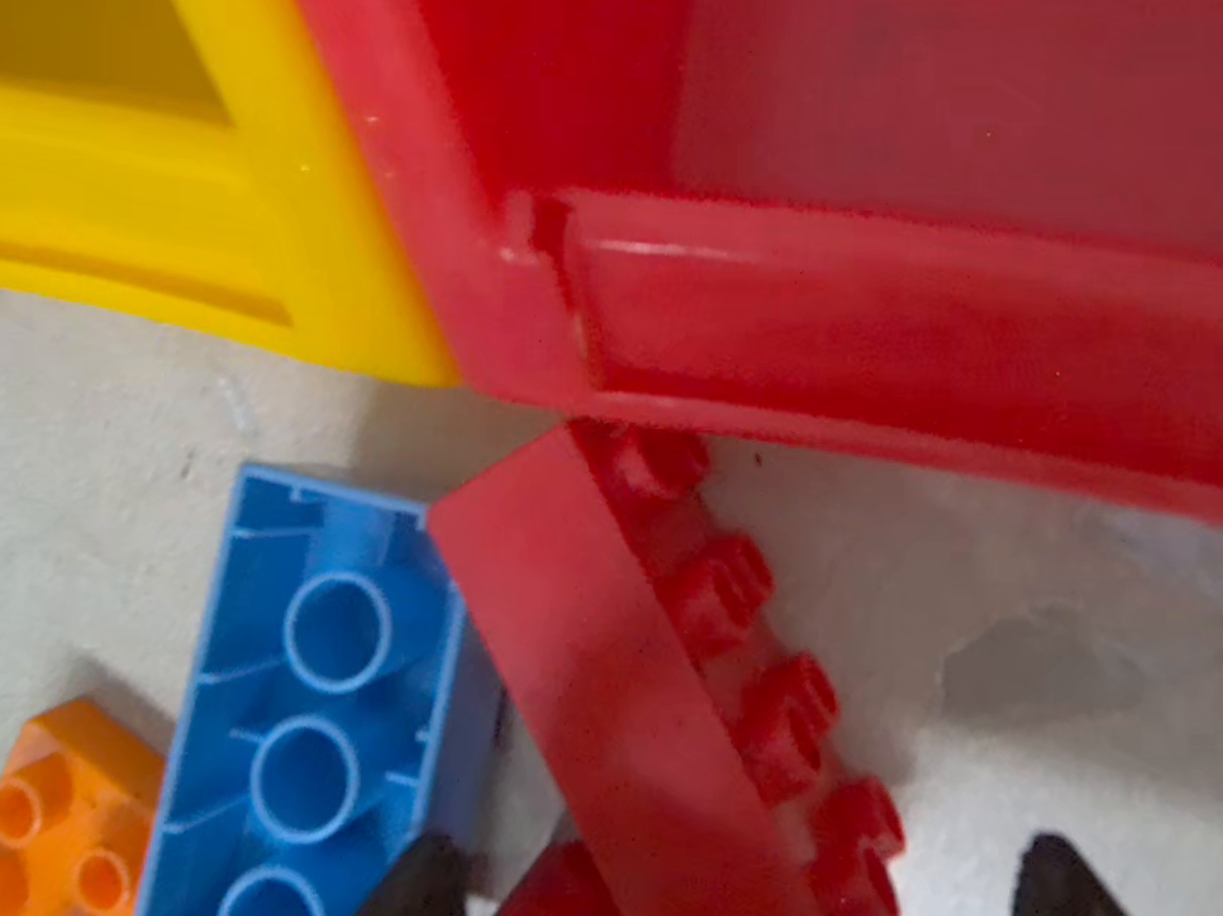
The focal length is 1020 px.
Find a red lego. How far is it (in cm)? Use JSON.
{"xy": [742, 846], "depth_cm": 10.7}
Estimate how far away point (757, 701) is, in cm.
11.2
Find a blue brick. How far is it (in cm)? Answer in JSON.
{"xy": [340, 695], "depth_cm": 12.4}
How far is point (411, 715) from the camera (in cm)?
12.4
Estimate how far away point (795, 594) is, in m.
0.133
